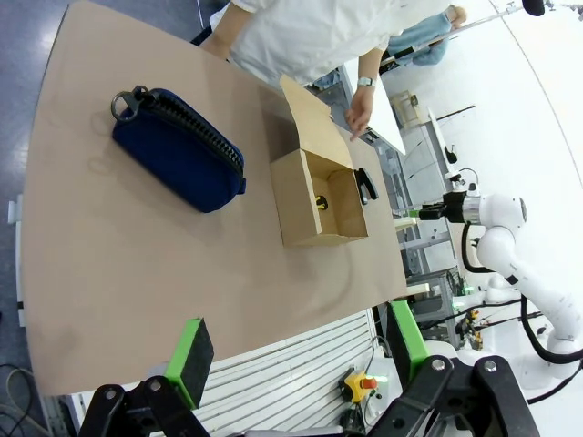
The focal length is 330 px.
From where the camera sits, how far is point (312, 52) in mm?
782

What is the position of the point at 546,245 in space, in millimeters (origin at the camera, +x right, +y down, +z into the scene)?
(3107, 270, 3195)

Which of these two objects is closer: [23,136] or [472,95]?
[23,136]

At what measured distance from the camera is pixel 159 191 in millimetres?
465

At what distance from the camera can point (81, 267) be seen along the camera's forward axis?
0.34m

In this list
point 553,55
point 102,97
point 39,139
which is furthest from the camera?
point 553,55

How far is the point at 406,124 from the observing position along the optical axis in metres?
3.98

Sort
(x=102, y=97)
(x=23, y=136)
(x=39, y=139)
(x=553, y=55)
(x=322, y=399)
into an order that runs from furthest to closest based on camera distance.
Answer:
1. (x=553, y=55)
2. (x=23, y=136)
3. (x=322, y=399)
4. (x=102, y=97)
5. (x=39, y=139)

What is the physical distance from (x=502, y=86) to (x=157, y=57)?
4470 mm

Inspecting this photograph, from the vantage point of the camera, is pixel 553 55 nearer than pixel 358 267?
No

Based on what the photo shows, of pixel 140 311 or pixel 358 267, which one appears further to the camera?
pixel 358 267

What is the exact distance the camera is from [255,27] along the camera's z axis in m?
0.72

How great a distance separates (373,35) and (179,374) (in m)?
0.89

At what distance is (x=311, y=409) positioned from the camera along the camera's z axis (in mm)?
797

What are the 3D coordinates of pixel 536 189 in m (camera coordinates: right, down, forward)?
(3.014, -0.412, 3.270)

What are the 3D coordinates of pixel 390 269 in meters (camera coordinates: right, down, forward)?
(0.343, 0.160, 1.113)

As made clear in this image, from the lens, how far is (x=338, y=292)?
79.4 cm

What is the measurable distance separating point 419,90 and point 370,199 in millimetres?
3838

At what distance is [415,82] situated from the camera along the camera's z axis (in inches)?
164.81

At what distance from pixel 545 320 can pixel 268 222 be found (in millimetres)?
3000

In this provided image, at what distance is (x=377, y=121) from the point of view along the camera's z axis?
1.47m

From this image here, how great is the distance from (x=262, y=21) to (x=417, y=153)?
3.72 m

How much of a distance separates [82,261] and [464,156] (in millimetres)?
4377
